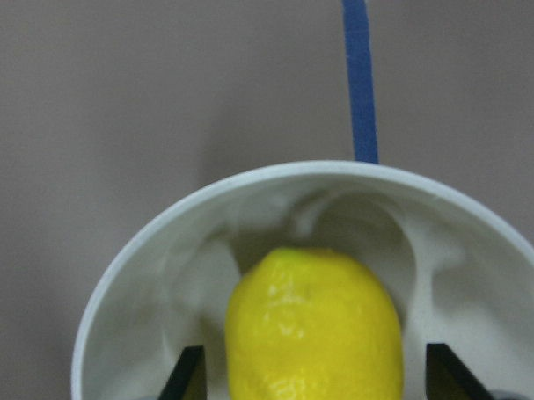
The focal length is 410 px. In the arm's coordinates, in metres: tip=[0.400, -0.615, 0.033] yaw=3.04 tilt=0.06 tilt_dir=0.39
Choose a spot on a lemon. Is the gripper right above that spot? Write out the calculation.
Lemon: pixel (313, 329)
Where the gripper would land: (313, 359)
Error right in the picture ≈ 0.000 m
Error up in the picture ≈ 0.021 m
Picture right, in the arm's axes = (cos(yaw), sin(yaw)) = (cos(3.04), sin(3.04)) = (-0.995, 0.101)
Picture up, in the arm's axes = (-sin(yaw), cos(yaw)) = (-0.101, -0.995)
Move = error right * picture right + error up * picture up = 0.000 * (-0.995, 0.101) + 0.021 * (-0.101, -0.995) = (-0.002, -0.021) m
Target = tip + move = (0.400, -0.615) + (-0.002, -0.021) = (0.398, -0.636) m
Length of the move = sqrt((-0.002)^2 + (-0.021)^2) = 0.021 m
Lined up (within 0.02 m)? 0.021 >= 0.02, so no
